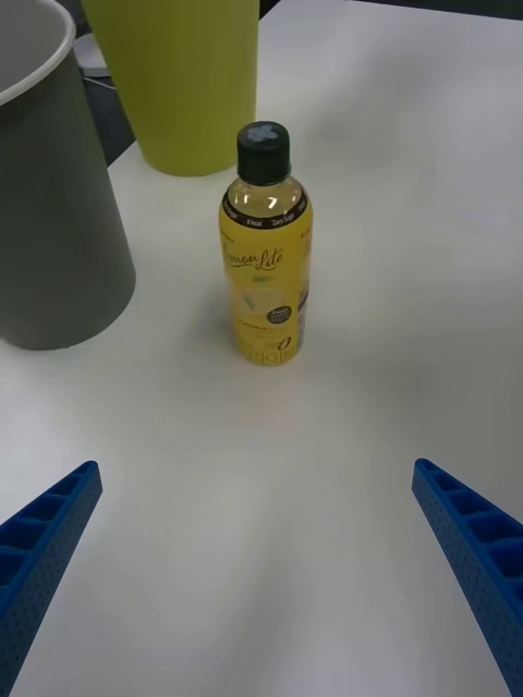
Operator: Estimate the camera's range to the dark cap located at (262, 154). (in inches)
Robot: Around 9.2 in
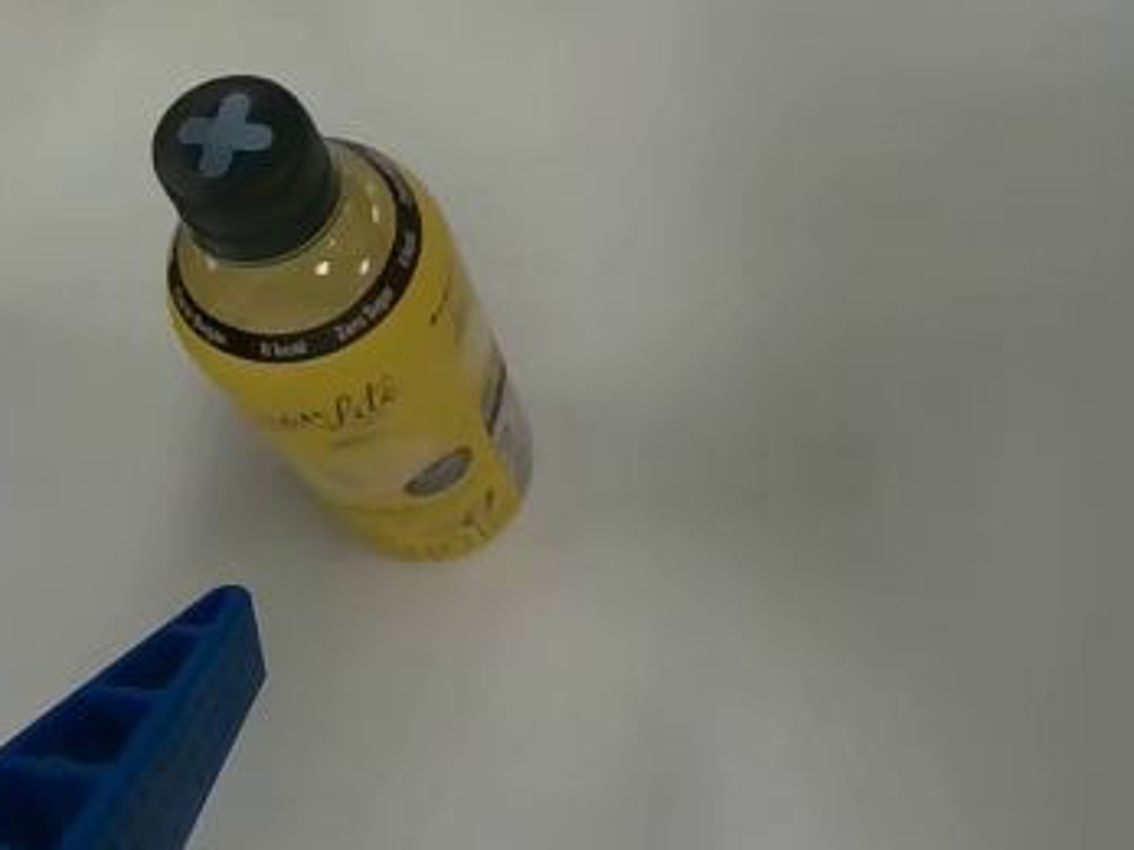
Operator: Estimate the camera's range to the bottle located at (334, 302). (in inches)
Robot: Around 10.5 in
